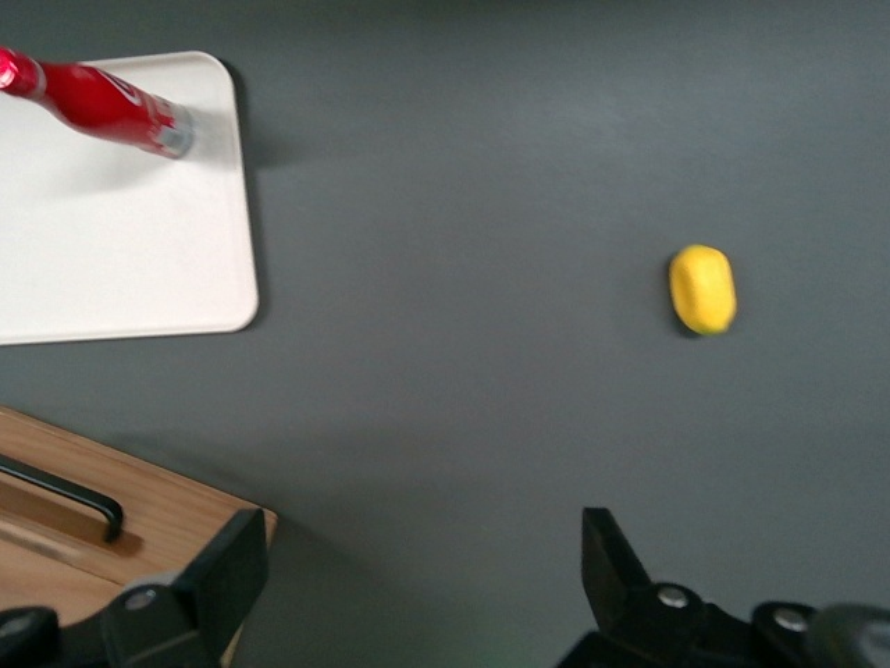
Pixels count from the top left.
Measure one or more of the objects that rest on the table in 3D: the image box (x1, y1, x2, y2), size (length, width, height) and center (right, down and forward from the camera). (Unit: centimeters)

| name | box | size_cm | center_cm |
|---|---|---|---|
| yellow lemon | [669, 245, 737, 335] | [8.0, 4.9, 4.6] | [23.6, -4.1, 49.4] |

